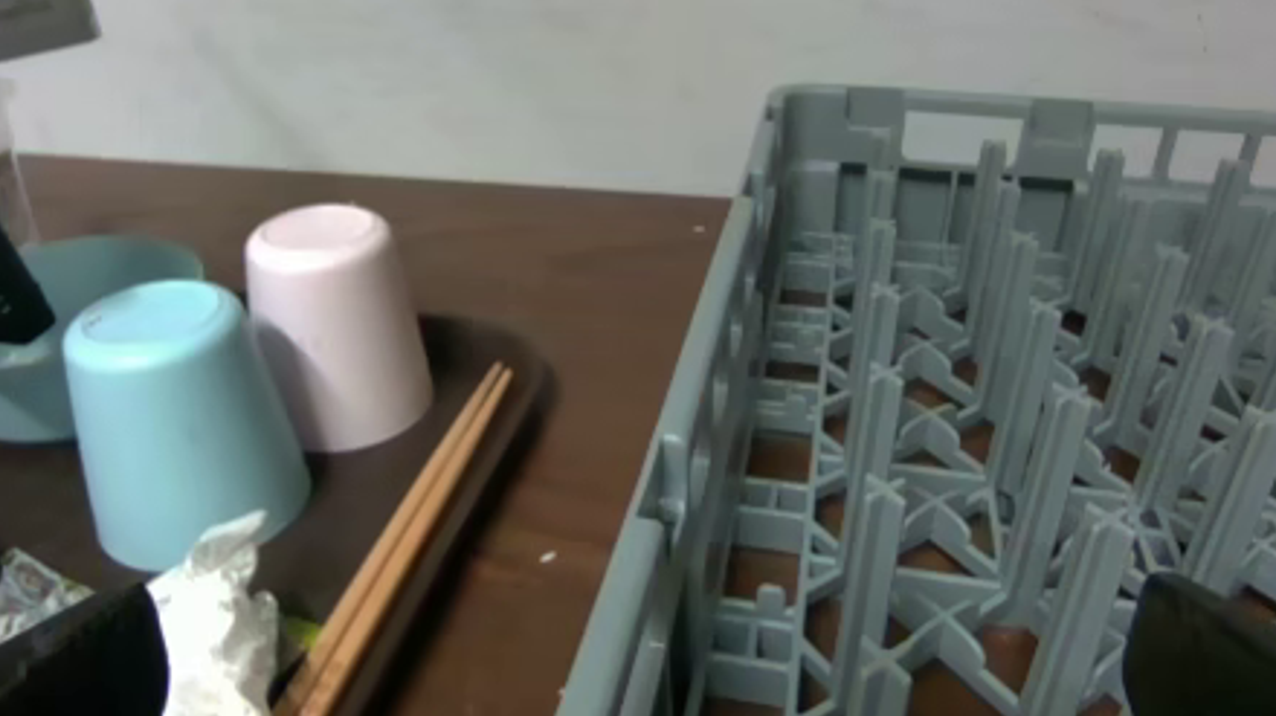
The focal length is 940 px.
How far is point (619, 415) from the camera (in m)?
0.410
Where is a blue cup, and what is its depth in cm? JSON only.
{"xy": [189, 456], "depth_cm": 31.5}
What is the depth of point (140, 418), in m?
0.305
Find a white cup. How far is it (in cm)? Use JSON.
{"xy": [326, 282], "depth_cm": 35.7}
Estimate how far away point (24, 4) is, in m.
0.289
